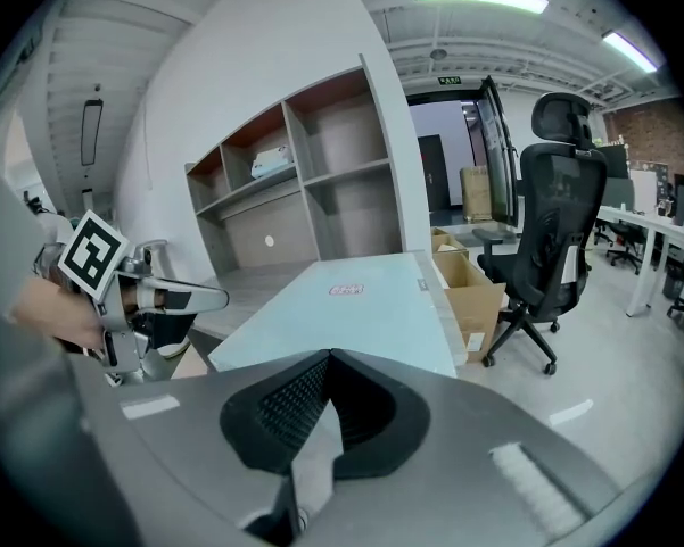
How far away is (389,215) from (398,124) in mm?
287

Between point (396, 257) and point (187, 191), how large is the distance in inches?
48.57

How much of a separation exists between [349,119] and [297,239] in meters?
0.470

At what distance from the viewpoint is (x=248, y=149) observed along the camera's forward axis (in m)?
0.565

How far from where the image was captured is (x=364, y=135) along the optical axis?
0.446 m

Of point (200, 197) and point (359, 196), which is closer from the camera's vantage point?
point (359, 196)

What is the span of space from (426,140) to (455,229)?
308.1cm

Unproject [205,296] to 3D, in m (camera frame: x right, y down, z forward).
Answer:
(-0.154, 0.027, 0.163)

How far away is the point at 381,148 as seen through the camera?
44.8 cm

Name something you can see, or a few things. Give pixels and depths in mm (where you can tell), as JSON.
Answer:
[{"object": "black office chair", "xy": [552, 206]}, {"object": "folder", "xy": [347, 307], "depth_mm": 212}]

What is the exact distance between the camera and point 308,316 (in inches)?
8.22

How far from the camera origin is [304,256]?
2.278ft

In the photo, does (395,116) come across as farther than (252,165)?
No

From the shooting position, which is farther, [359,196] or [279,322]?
[359,196]

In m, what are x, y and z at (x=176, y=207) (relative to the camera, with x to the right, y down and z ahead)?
(-1.148, -0.452, 0.864)

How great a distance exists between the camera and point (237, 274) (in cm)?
73.7

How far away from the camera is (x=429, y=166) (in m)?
3.973

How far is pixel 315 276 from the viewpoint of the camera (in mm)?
337
